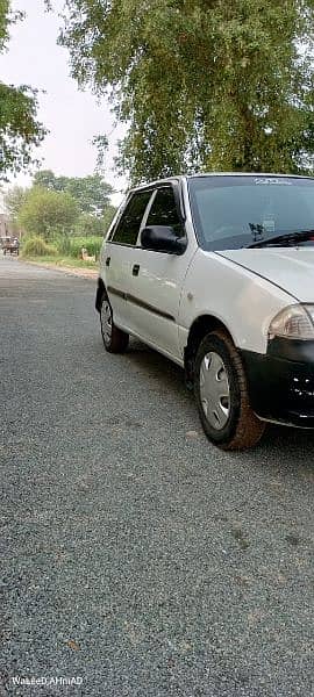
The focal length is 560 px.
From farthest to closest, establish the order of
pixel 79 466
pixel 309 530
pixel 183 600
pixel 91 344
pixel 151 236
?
pixel 91 344 > pixel 151 236 > pixel 79 466 > pixel 309 530 > pixel 183 600

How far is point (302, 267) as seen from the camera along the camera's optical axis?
3.07 m

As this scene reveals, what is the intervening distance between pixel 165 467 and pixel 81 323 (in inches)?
210

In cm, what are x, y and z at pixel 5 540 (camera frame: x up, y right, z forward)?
(-83, -65, 241)

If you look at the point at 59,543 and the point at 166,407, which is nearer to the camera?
the point at 59,543

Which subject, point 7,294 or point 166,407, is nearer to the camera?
point 166,407

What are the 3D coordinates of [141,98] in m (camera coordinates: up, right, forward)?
(5.18, -0.32, 11.57)

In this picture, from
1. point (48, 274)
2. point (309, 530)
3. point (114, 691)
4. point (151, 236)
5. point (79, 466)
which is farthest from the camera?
point (48, 274)

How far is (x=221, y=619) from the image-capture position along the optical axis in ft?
6.40

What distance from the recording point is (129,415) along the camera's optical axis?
4.04 meters

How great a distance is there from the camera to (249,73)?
35.1 ft

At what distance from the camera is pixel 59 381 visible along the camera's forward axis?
4.92 meters

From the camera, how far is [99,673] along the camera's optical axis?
5.63 ft

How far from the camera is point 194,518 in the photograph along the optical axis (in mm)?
2609

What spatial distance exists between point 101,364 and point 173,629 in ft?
12.7

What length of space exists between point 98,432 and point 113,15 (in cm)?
1124

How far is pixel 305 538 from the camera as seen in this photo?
97.1 inches

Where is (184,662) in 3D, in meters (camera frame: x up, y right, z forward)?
(-0.99, 0.09, 1.76)

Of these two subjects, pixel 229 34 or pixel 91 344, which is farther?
pixel 229 34

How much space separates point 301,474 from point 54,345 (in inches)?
162

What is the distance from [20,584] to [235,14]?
35.9 ft

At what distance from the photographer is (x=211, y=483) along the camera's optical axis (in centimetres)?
297

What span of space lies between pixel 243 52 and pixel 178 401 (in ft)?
27.4
